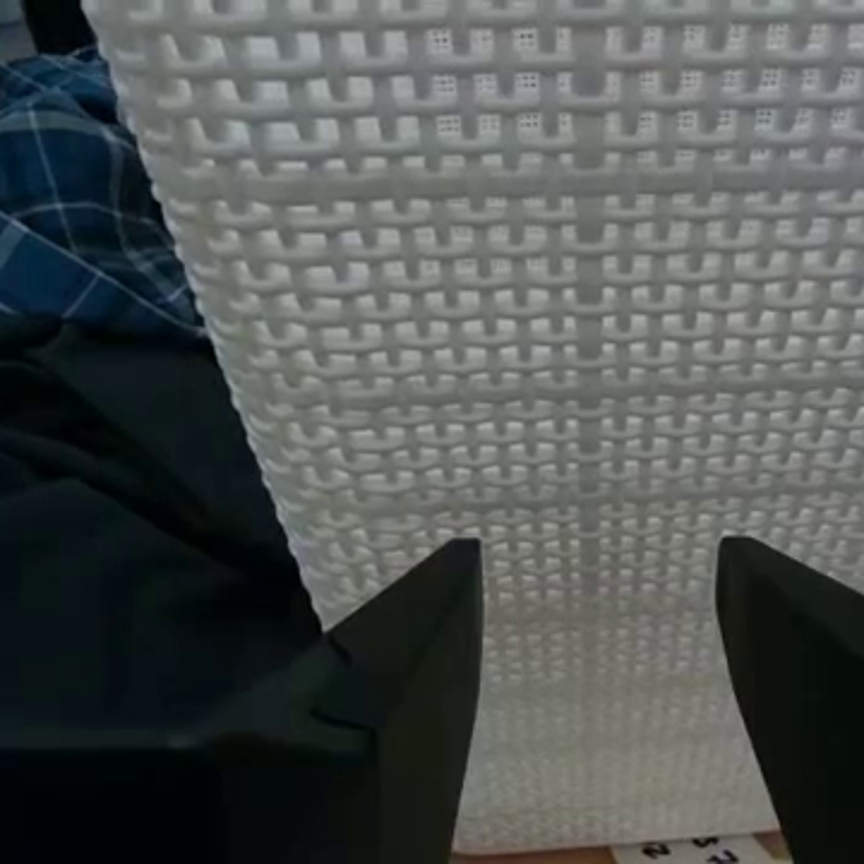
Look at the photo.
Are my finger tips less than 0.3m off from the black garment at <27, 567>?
Yes.

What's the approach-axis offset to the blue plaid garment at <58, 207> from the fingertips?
18.9cm or so.

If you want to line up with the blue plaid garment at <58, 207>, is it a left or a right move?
The answer is left.

